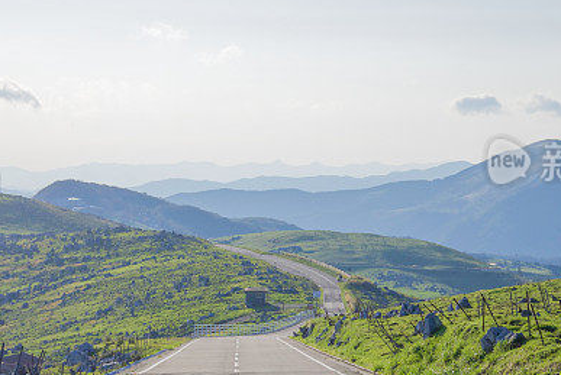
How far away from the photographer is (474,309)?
51415 millimetres

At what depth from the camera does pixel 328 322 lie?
80184mm

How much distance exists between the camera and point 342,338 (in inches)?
2307

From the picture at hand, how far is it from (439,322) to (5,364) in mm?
42492

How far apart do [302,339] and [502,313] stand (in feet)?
109

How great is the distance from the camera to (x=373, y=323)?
57.7m

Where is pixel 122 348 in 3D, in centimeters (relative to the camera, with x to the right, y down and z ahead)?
(-1449, 1473, 7657)

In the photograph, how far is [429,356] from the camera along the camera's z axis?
33908mm

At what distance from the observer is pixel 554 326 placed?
105 feet

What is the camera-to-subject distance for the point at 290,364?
4595 centimetres

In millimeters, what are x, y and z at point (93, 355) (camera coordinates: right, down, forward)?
(-15394, 13826, 68652)

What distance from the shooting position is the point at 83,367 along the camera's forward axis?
59213mm

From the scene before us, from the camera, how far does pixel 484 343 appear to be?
29581mm

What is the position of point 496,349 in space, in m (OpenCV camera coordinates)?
(7.19, 5.43, 28.81)
